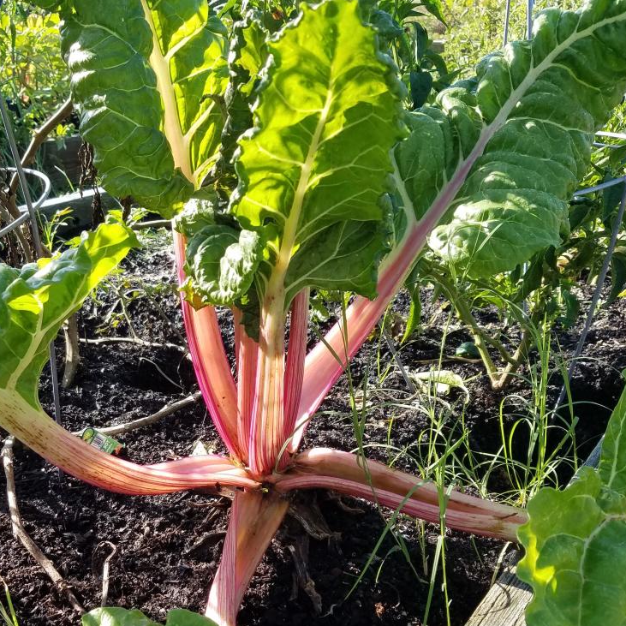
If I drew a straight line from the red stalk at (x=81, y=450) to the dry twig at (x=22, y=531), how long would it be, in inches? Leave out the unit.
4.7
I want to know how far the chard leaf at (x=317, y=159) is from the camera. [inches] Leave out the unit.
34.6
